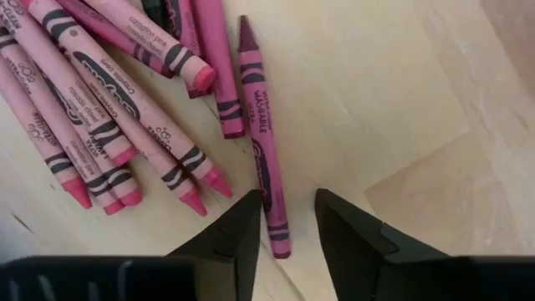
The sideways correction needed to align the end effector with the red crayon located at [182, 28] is 3.7 cm to the left.
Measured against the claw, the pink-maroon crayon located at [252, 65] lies left.
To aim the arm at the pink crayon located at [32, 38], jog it 8.5 cm to the left and 6.0 cm up.
